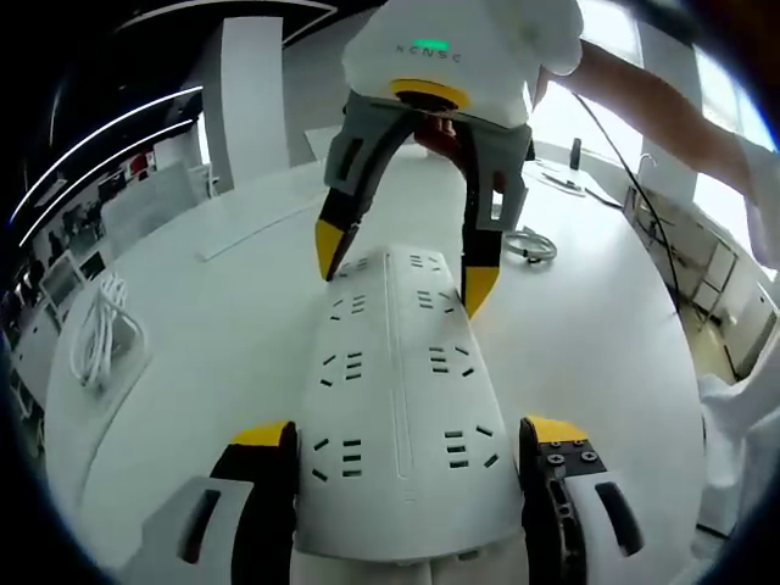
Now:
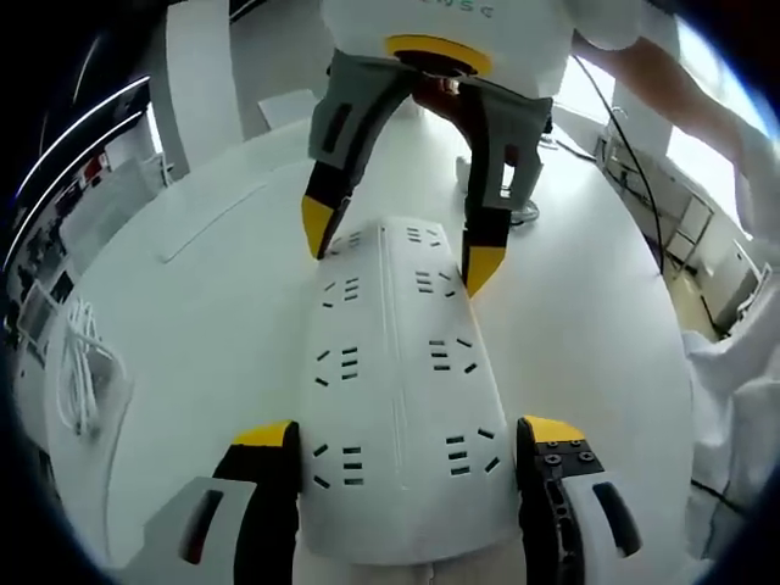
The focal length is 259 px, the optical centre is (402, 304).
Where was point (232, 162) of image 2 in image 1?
[274, 185]
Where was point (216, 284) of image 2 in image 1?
[246, 286]
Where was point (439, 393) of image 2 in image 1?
[432, 390]
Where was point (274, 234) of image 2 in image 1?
[307, 252]
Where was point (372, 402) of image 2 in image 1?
[368, 390]
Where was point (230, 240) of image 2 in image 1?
[266, 252]
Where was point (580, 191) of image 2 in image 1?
[602, 236]
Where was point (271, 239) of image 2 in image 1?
[303, 256]
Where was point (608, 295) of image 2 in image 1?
[620, 329]
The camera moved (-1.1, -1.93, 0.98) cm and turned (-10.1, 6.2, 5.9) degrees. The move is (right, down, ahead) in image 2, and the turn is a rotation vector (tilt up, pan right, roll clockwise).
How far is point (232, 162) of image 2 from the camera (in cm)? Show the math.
In image 1: (274, 185)
Lens distortion: too large to triangulate
Estimated depth ≈ 49.4 cm
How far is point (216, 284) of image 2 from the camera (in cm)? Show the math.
In image 1: (246, 286)
Lens distortion: too large to triangulate
Estimated depth ≈ 18.9 cm
